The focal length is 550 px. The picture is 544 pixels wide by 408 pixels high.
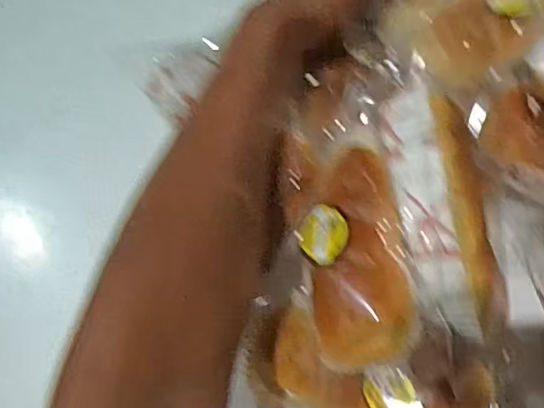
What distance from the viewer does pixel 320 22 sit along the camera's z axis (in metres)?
0.366

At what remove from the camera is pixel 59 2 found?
21.20 inches

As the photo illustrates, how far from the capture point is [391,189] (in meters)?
0.305

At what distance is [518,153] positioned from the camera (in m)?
0.337

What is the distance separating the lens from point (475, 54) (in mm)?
342

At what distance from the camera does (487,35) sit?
34.2 cm

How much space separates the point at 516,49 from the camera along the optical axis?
0.333 metres

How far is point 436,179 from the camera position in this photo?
0.942 feet

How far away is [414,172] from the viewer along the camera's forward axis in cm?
29.4
